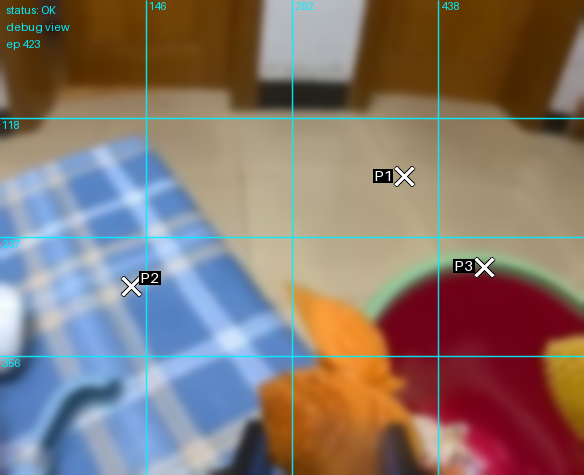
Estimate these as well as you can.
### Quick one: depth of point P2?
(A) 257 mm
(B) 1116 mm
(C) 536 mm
(A) 257 mm

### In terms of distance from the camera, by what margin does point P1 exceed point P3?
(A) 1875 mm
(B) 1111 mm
(B) 1111 mm

